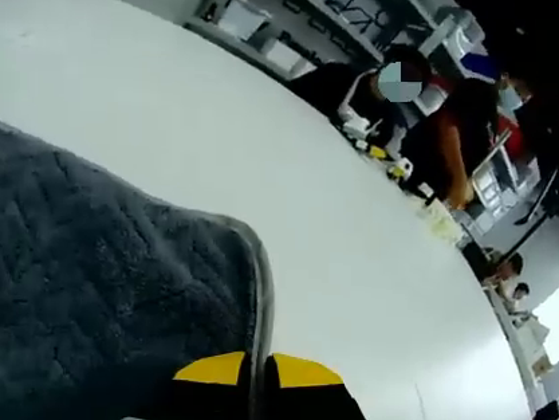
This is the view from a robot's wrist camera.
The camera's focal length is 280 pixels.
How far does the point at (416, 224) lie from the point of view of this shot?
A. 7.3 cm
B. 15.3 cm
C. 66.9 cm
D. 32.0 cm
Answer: C. 66.9 cm
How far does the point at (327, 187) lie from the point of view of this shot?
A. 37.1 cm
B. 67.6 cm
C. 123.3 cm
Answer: A. 37.1 cm
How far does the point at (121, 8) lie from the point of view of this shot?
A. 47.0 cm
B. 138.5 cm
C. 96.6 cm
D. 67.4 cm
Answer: A. 47.0 cm
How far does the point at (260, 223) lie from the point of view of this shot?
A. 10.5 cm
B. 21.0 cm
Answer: B. 21.0 cm
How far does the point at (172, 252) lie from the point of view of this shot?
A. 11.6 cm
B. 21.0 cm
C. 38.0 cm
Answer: A. 11.6 cm
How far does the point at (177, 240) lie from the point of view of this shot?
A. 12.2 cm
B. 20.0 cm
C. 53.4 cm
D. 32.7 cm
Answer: A. 12.2 cm
